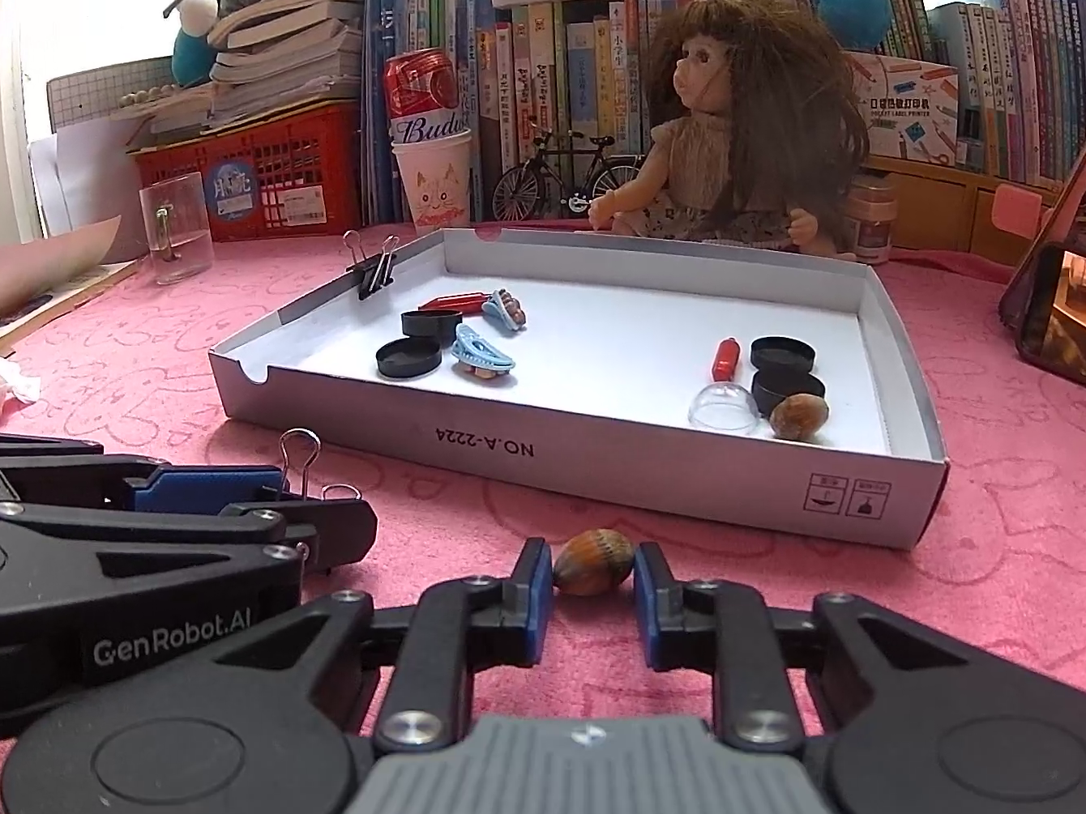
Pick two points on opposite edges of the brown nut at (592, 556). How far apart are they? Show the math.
Physical size ~ 1.8 cm
Opposite edges: (590, 530), (597, 595)
Size in pixels = sqrt((597 - 590)**2 + (595 - 530)**2) = 65 px
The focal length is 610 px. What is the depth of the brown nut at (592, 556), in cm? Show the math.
Depth = focal length * physical size / size in pixels = 610 * 1.8 / 65 = 16.9 cm
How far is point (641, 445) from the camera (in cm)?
18.8
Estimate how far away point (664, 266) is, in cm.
38.8
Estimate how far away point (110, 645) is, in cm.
6.2
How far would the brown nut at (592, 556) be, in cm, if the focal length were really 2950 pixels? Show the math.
Depth = focal length * physical size / size in pixels = 2950 * 1.8 / 65 = 81.7 cm
